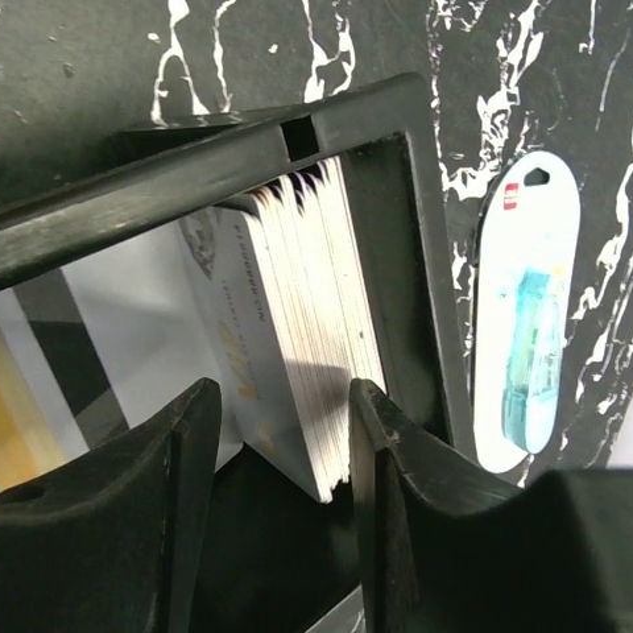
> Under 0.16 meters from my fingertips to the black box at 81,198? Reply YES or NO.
YES
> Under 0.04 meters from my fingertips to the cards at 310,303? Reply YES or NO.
YES
